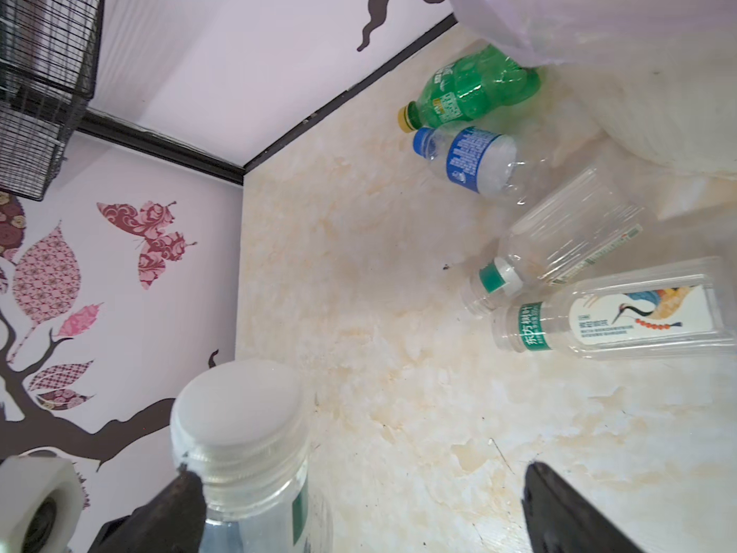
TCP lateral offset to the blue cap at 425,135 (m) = right 0.077
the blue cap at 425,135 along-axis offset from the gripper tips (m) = 0.371
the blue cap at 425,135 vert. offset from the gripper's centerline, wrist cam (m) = up 0.044
